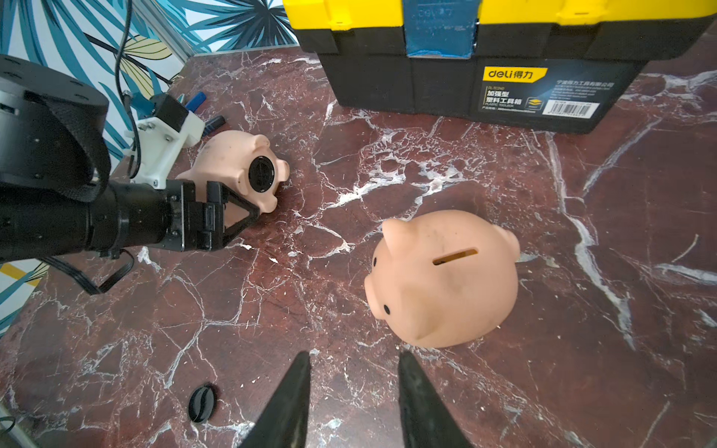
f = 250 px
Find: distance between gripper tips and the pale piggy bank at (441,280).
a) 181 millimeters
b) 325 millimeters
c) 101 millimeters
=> c
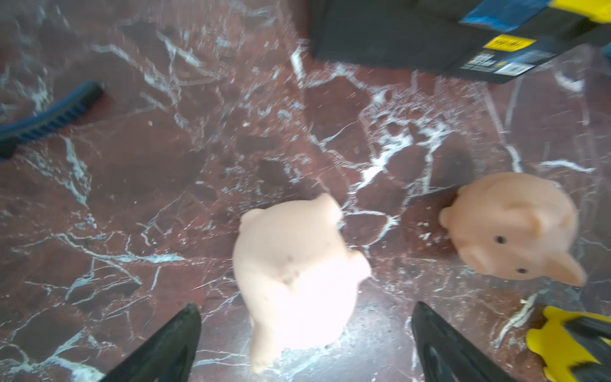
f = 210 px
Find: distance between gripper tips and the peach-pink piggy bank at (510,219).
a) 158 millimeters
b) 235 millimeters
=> b
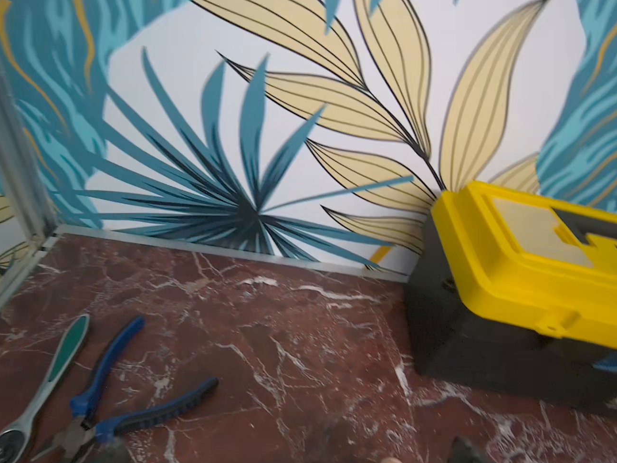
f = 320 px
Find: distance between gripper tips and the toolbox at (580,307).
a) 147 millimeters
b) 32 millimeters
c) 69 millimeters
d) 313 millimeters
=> d
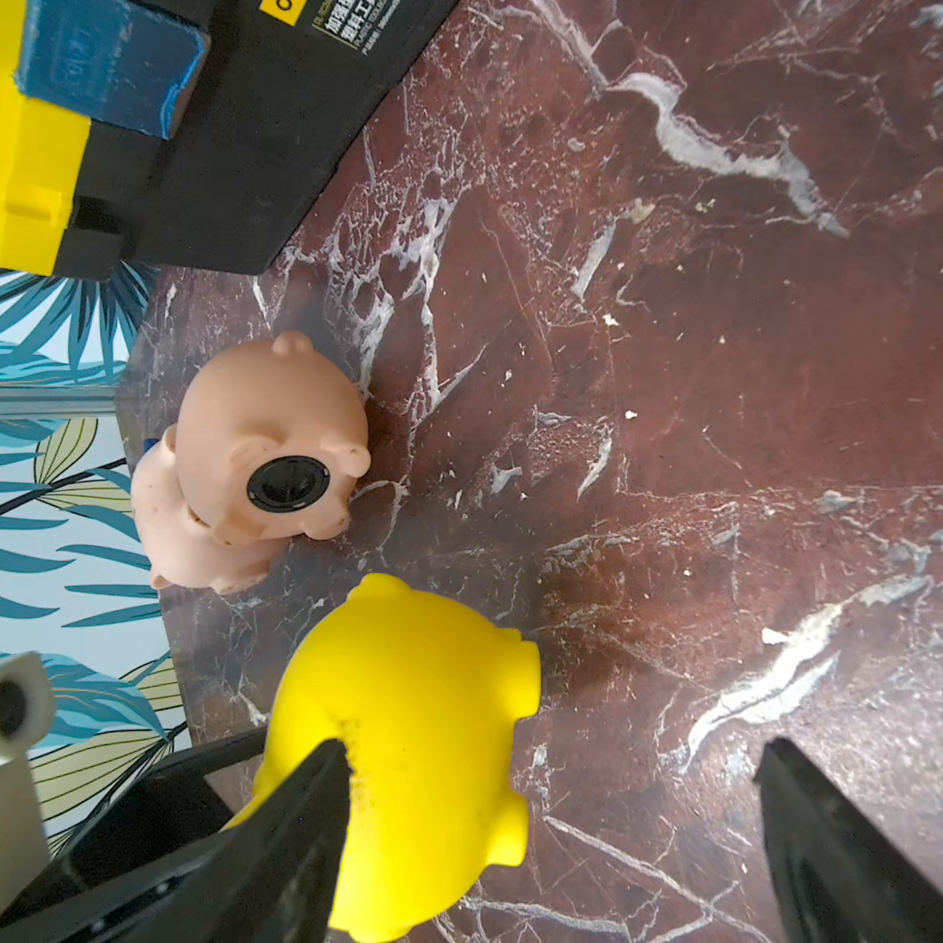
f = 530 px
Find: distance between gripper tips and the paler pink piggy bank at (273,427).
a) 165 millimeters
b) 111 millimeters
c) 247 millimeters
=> c
